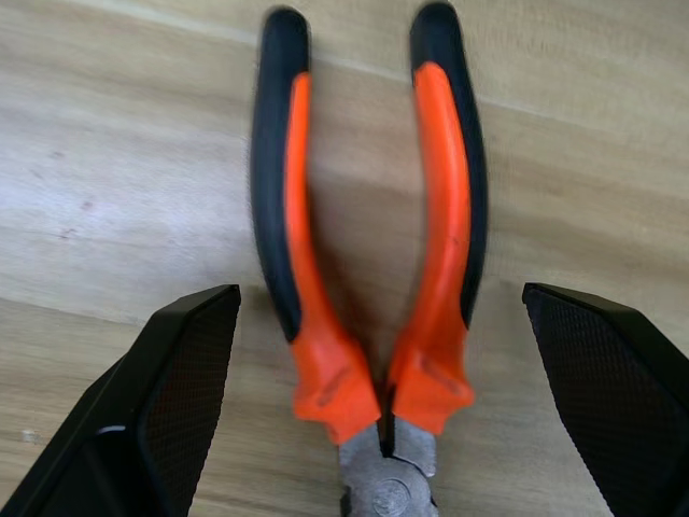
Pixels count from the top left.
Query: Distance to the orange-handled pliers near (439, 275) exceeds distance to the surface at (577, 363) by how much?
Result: ~0.8 inches
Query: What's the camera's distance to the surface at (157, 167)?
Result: ~4.4 inches
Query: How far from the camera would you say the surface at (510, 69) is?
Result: ~4.9 inches
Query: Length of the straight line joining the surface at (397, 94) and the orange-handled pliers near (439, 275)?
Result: ~2.1 inches
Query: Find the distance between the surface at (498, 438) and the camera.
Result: ~4.8 inches
